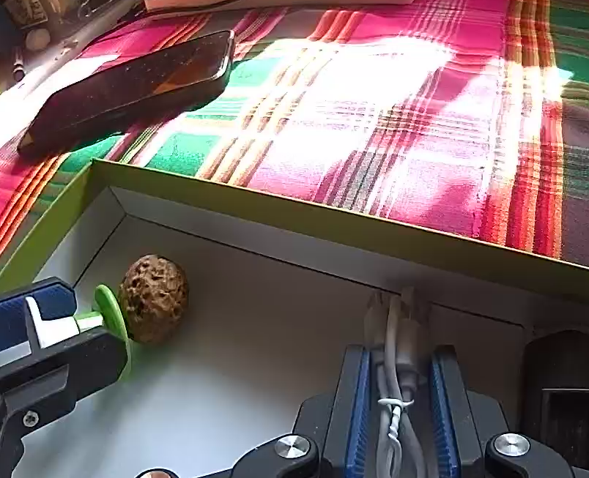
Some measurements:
(1) So how far away from us is the point at (38, 440) in this picture?
Solution: 5.5 inches
(2) So how far away from us is the point at (148, 113) in this picture?
Solution: 10.1 inches
(3) distance from camera to the point at (519, 158)?
Solution: 6.7 inches
(4) Does the point at (55, 449) lie farther from the camera than the point at (362, 402)? (Y/N)
Solution: Y
(5) Estimate how far from the lens the point at (250, 237) is.
Solution: 6.3 inches
(6) Give me the depth of the point at (127, 424).
Solution: 5.4 inches
(7) Estimate the true distance between the point at (519, 158) and the point at (55, 449).
Solution: 8.5 inches
(8) Based on this photo, what's the distance between the point at (362, 402) and the point at (148, 113)?
Solution: 8.7 inches
